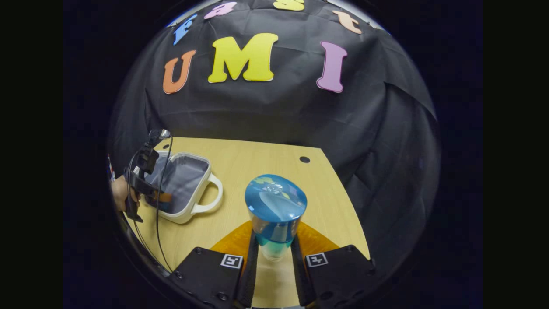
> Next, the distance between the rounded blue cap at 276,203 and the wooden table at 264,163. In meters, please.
roughly 0.546 m
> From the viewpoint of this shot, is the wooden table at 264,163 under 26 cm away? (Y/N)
N.
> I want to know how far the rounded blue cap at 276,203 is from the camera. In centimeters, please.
Depth: 7.4 cm.
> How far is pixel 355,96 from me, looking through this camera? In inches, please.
It's roughly 25.4 in from the lens.
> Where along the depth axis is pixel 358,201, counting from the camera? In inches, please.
Pixel 358,201 sits about 36.3 in away.
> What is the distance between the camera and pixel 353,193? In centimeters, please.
I'd estimate 97.8 cm.
